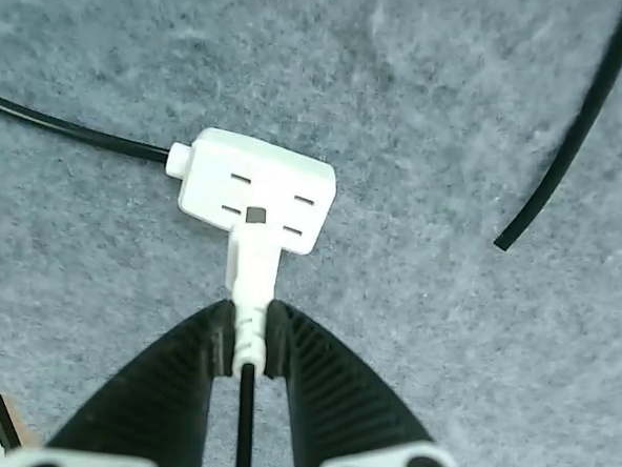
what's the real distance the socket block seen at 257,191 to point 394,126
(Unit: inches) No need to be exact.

Somewhere around 2 inches.

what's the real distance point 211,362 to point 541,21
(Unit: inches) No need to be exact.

Somewhere around 6 inches.

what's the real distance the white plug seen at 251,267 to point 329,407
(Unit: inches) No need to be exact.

Somewhere around 2 inches.

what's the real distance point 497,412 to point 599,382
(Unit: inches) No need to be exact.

Somewhere around 2 inches.

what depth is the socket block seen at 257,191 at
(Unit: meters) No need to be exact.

It's roughly 0.17 meters from the lens.

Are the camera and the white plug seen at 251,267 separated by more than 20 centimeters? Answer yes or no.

no

